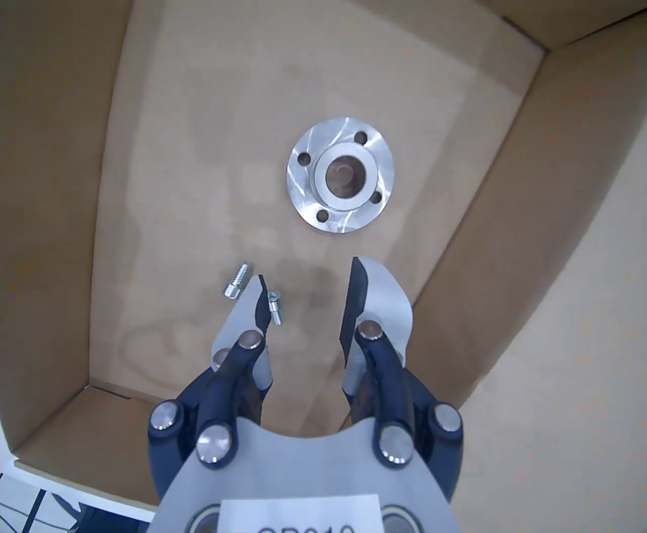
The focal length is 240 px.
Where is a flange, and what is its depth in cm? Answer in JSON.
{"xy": [340, 167], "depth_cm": 12.5}
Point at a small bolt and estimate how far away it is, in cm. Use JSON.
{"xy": [234, 287], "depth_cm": 14.4}
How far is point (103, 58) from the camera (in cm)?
9.4
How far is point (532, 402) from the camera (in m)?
0.104
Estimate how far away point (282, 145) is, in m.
0.124
